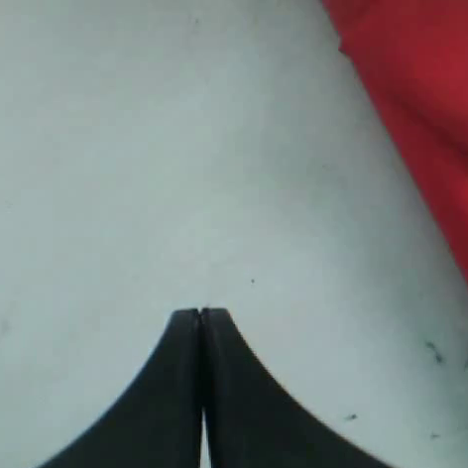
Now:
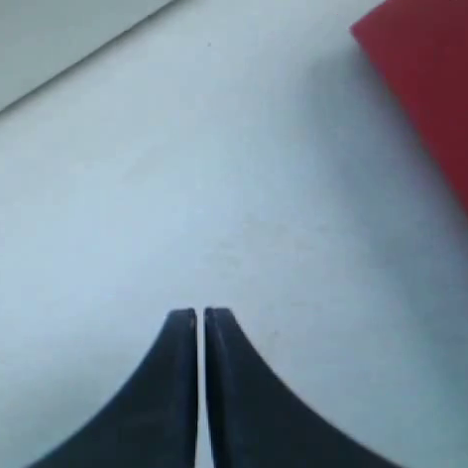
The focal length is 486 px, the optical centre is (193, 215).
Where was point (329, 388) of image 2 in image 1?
[250, 38]
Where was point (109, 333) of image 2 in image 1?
[96, 66]
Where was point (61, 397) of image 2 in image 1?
[74, 123]
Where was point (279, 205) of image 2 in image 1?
out of view
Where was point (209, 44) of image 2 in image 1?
out of view
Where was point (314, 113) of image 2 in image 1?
out of view
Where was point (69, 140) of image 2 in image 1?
out of view
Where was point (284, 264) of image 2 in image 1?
out of view
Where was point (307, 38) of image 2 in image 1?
out of view
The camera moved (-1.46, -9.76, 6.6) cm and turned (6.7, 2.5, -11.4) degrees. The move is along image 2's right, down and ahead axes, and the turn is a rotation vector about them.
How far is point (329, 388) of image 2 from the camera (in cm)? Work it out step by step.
Match in image 1: (250, 38)
Lens distortion: small
With the camera's turn undone = (250, 38) rotated by (-6.7, -2.5, 11.4) degrees = (254, 112)
Shift in y = 112 - 388 = -276 px
Pixels from centre = 112 - 215 = -103 px
Depth = (focal length * move down - pixels from centre * move ahead) / shift = (486 * (-9.76) - (-103) * 6.6) / (-276) = (-4743.36 - (-679.8)) / (-276) = -4063.56 / (-276) = 14.7 cm
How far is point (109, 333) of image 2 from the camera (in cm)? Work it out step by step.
Match in image 1: (96, 66)
Lens distortion: small
With the camera's turn undone = (96, 66) rotated by (-6.7, -2.5, 11.4) degrees = (102, 107)
Shift in y = 107 - 333 = -226 px
Pixels from centre = 107 - 215 = -108 px
Depth = (focal length * move down - pixels from centre * move ahead) / shift = (486 * (-9.76) - (-108) * 6.6) / (-226) = (-4743.36 - (-712.8)) / (-226) = -4030.56 / (-226) = 17.8 cm
